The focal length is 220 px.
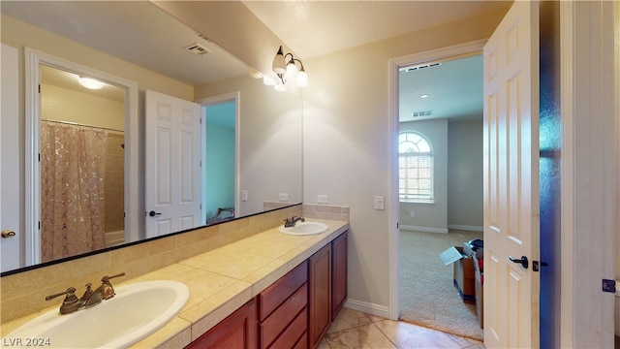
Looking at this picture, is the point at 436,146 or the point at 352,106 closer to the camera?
the point at 352,106

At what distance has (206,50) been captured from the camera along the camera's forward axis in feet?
4.93

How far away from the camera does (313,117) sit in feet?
7.82

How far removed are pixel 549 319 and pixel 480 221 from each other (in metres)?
4.88

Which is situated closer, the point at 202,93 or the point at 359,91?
the point at 202,93

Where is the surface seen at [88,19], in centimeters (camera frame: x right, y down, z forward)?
(-93, -65, 94)

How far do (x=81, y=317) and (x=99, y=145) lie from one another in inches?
25.6

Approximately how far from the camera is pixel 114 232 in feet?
3.29

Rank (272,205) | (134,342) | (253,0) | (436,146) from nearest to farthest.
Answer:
(134,342)
(253,0)
(272,205)
(436,146)

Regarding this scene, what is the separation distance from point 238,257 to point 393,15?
6.90 feet

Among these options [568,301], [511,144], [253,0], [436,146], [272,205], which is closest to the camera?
[568,301]

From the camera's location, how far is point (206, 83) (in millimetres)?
1498

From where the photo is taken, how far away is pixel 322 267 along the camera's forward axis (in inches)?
66.0

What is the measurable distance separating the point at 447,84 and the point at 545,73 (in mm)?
2356

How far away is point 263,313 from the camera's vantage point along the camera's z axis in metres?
1.05

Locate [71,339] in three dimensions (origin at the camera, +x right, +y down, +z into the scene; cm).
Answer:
(-76, 53, 71)

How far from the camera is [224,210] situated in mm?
1614

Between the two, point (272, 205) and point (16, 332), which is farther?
point (272, 205)

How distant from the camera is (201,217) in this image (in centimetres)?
142

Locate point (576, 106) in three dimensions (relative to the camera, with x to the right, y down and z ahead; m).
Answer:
(1.20, -0.31, 1.00)

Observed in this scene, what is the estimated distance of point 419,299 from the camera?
238 cm

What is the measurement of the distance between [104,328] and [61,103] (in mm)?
842

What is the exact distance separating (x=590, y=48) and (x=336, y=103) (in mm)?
1616
